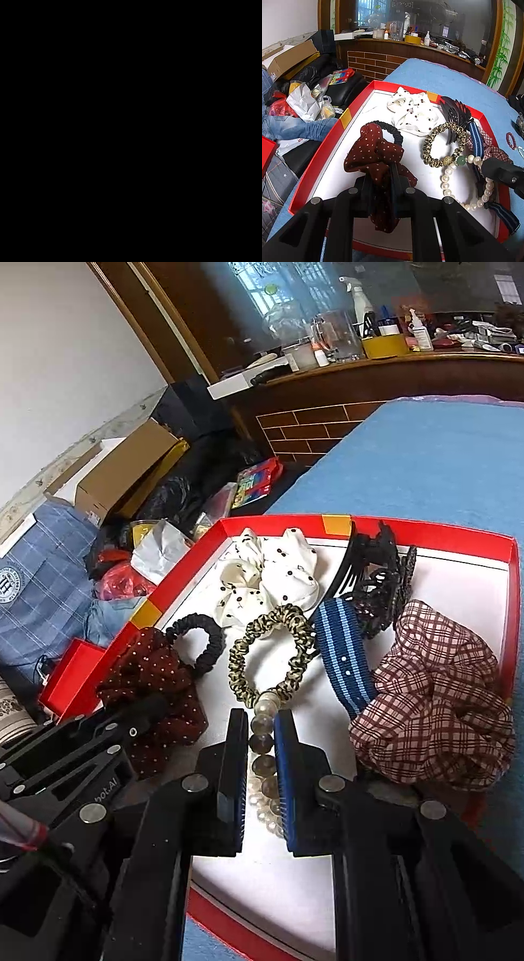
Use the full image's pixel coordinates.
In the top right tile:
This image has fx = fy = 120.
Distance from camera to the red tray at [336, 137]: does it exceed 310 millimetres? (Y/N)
N

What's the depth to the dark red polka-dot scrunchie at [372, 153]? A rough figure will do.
approximately 11 centimetres

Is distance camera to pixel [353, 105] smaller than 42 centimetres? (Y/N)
Y

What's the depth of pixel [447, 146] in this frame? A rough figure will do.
approximately 18 centimetres

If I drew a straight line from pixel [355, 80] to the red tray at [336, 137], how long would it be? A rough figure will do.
approximately 83 centimetres

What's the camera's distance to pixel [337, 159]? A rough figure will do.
approximately 14 centimetres

